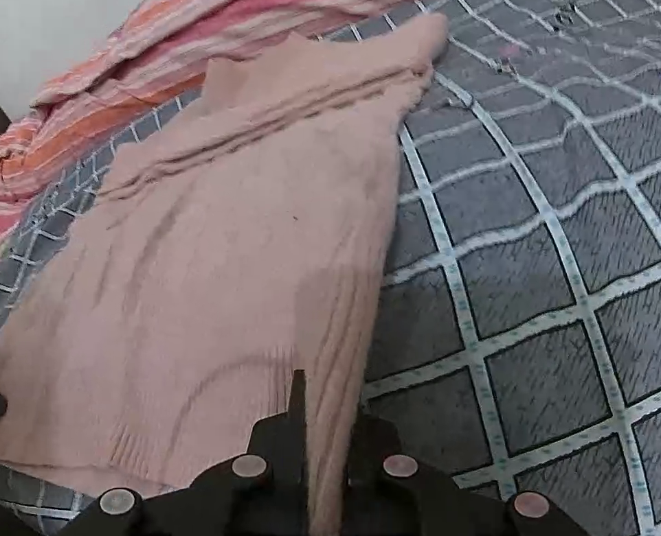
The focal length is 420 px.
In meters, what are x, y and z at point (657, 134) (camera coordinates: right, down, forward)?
(0.137, -0.057, 0.132)

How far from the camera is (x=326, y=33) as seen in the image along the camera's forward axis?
0.466 m

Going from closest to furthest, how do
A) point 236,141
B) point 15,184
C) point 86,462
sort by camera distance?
point 86,462, point 236,141, point 15,184

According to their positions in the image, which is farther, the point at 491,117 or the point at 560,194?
the point at 491,117

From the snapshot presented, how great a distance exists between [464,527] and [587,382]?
0.069 meters

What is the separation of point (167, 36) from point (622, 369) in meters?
0.651

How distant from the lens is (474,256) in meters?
0.145

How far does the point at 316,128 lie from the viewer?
0.872ft

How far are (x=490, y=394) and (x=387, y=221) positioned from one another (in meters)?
0.080

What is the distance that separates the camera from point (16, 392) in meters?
0.223

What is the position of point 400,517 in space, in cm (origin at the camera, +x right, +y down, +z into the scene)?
(1.4, 4.8, 7.1)

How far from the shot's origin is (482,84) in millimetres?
232

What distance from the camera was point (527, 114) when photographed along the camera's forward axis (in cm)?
18.1

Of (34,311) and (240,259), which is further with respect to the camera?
(34,311)

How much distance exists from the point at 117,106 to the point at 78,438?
592 mm

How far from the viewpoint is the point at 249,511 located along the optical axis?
7.1cm

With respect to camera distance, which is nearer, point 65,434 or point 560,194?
point 560,194

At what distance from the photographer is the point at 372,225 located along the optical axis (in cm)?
16.7

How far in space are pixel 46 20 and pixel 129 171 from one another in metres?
0.906

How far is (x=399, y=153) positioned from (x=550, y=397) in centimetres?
13.5

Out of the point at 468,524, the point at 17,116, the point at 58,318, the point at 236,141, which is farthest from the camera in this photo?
the point at 17,116

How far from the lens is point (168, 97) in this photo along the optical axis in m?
0.576

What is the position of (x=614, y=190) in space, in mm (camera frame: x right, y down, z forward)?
(106, -29, 131)
